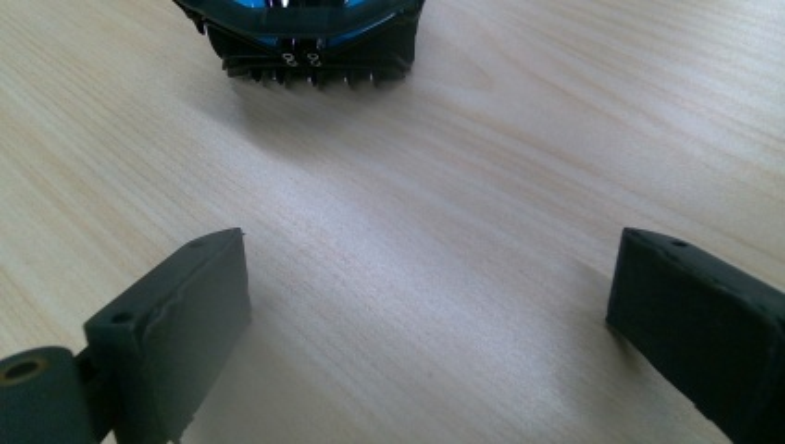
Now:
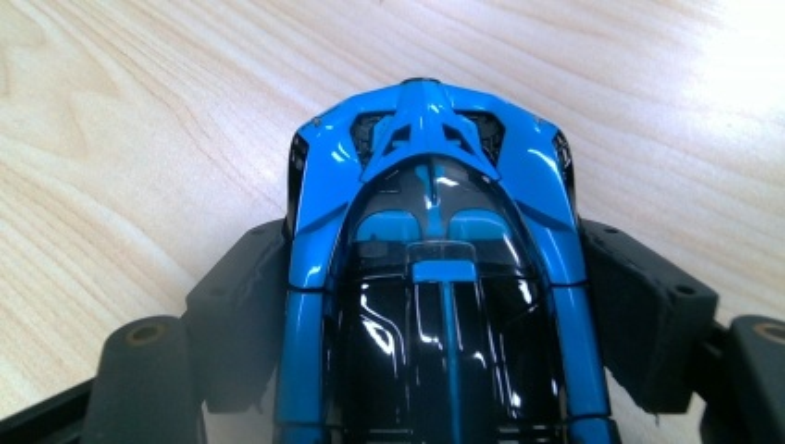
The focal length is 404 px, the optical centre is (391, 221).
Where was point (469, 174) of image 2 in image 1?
out of view
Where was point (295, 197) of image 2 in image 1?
out of view
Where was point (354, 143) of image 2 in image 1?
out of view
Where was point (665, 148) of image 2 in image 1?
out of view
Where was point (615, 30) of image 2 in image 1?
out of view
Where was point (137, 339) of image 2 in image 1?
on the gripper
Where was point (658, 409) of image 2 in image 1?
on the gripper
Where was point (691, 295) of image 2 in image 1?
on the gripper
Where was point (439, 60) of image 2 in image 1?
out of view
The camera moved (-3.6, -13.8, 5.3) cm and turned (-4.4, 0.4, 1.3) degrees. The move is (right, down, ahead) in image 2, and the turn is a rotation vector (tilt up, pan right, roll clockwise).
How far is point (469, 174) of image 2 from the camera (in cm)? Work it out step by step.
In image 1: out of view, so can't triangulate
Depth by eye ≈ 8.0 cm
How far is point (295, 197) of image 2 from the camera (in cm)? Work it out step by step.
In image 1: out of view, so can't triangulate
Depth by eye ≈ 8.4 cm
